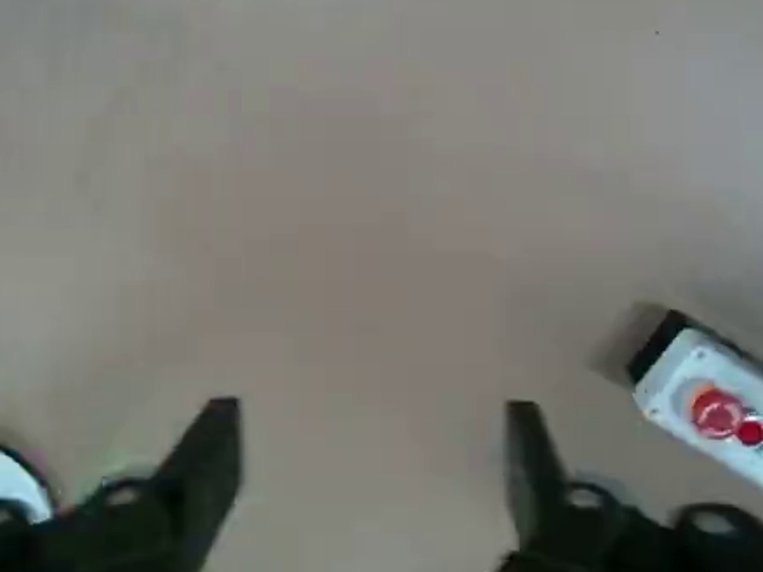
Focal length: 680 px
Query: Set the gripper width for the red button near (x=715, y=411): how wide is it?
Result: 3.5 cm
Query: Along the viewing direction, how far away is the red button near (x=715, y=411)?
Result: 49.0 cm
